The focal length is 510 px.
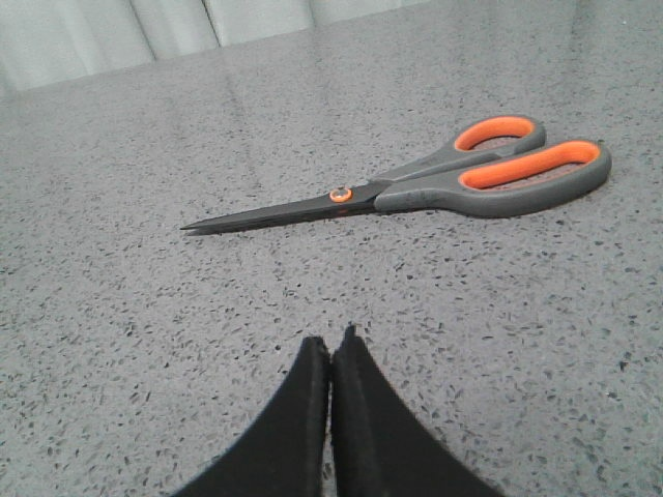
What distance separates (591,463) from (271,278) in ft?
0.425

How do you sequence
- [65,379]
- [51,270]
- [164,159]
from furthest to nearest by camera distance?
1. [164,159]
2. [51,270]
3. [65,379]

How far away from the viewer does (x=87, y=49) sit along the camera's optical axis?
1.745 feet

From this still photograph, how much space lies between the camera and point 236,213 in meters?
0.256

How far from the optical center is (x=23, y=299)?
0.236 meters

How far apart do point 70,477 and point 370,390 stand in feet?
0.388

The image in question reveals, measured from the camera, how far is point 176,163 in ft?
1.076

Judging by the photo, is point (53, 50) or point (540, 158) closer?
point (540, 158)

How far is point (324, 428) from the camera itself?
7.9 cm

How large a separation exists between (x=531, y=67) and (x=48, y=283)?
31.6 centimetres

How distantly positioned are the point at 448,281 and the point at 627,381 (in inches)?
2.58

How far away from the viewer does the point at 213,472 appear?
0.214 ft

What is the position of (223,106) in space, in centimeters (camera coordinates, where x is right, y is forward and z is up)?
(-8.5, 39.8, 9.5)

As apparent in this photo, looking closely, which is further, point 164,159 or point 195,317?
point 164,159

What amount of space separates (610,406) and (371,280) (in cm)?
9.0

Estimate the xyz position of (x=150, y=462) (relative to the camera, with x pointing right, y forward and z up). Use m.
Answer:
(-0.054, 0.154, -0.070)

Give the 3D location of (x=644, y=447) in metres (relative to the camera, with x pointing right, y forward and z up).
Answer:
(0.079, 0.130, -0.056)

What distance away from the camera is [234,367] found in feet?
0.585

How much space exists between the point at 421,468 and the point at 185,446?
11.1cm

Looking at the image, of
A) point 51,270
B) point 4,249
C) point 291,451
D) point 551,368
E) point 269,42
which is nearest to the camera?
point 291,451

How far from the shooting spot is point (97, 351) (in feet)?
0.650

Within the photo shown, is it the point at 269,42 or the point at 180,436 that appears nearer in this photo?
the point at 180,436

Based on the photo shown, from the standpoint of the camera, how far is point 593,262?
0.186 meters
